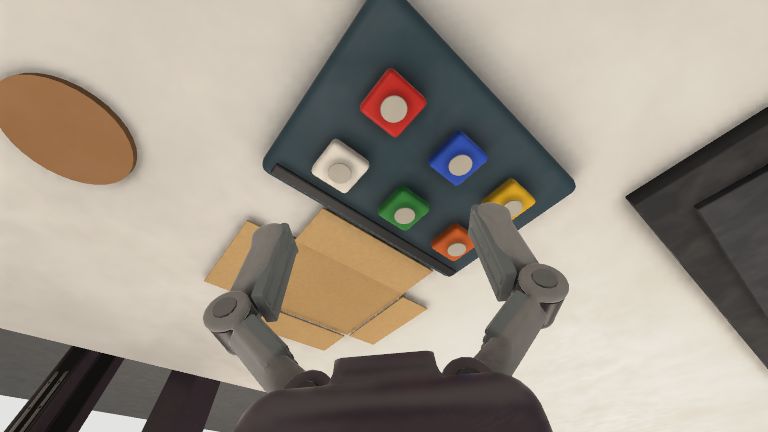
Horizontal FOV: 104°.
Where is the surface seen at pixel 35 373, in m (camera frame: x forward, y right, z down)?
(2.099, -2.446, 1.105)

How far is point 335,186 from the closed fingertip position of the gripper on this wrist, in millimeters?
155

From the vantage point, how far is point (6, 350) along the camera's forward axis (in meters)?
1.896

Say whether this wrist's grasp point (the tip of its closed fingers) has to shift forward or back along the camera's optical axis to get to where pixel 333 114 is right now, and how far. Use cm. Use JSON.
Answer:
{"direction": "forward", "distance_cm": 12.0}

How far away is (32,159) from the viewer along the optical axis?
0.272 m

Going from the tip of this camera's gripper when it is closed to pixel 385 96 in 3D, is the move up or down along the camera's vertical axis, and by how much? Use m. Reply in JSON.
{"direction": "up", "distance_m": 0.092}

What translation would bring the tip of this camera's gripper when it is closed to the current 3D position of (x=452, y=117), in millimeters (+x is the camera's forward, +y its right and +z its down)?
(125, 57, -85)

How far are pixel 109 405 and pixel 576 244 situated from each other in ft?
11.955

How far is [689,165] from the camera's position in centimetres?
29.9

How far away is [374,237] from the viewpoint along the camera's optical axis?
1.148 ft

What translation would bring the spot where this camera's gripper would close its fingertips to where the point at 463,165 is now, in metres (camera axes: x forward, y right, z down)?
(0.132, 0.068, -0.047)

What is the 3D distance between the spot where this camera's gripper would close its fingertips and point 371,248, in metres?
0.243

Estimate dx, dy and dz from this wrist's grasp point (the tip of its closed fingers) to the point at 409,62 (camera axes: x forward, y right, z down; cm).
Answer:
(9.8, 2.0, -11.6)

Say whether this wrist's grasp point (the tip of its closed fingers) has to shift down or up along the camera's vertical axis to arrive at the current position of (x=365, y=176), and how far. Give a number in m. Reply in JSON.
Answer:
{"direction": "up", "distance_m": 0.041}

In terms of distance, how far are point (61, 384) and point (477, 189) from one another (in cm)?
116.0

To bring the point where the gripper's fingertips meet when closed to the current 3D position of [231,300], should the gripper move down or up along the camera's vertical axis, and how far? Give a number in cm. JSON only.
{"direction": "down", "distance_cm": 2.0}

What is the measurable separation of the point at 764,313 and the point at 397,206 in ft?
2.025

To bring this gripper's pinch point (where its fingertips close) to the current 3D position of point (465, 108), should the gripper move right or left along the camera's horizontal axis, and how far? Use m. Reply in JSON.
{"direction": "right", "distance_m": 0.067}

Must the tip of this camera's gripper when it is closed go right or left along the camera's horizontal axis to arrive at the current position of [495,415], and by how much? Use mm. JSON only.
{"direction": "right", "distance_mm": 20}

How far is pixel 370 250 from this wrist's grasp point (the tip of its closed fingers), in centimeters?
24.5
